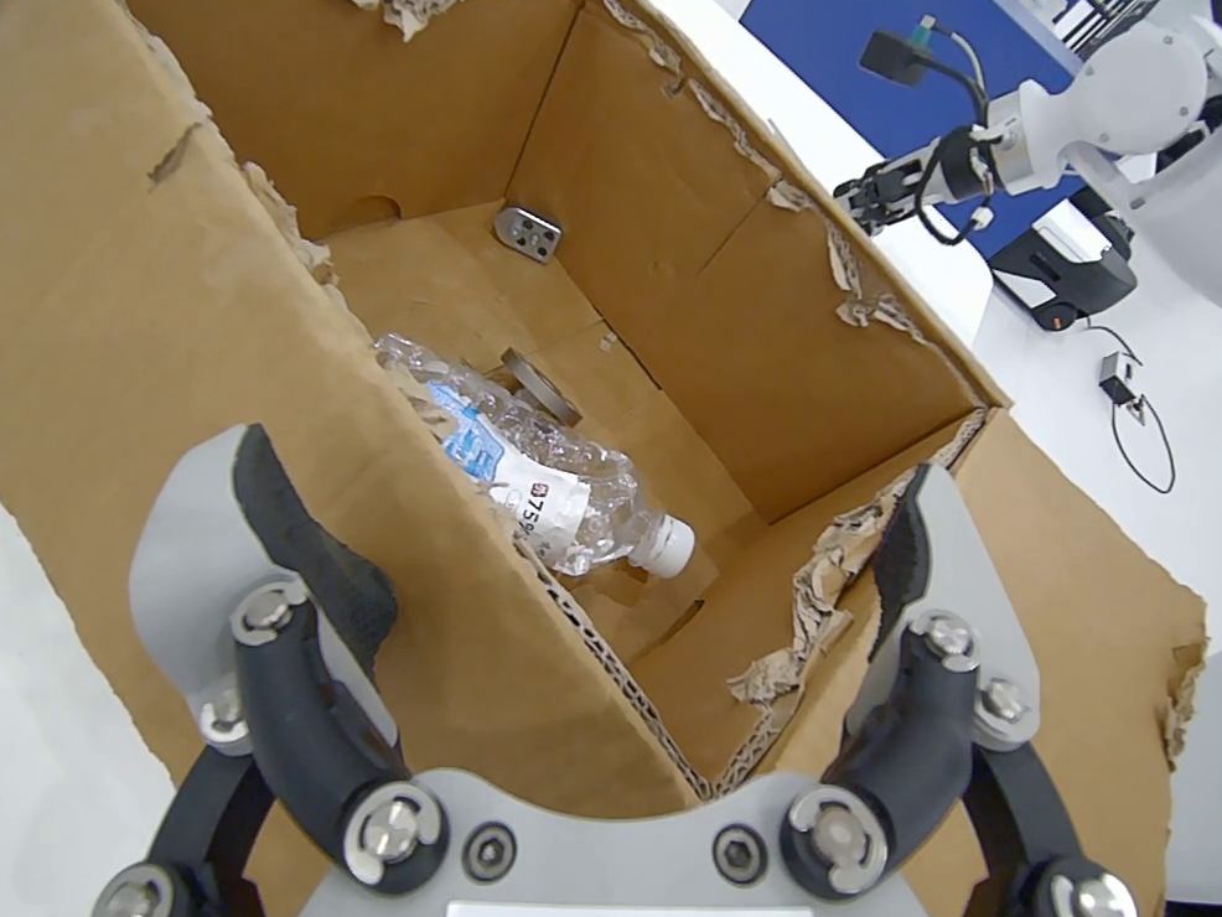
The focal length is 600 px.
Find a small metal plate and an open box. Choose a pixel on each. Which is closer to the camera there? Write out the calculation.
Small metal plate: pixel (527, 233), depth ≈ 38.3 cm
Open box: pixel (89, 270), depth ≈ 14.3 cm
Depths: 14.3 < 38.3
Answer: open box
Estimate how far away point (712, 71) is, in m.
0.296
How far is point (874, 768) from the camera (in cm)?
6.8
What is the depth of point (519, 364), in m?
0.315
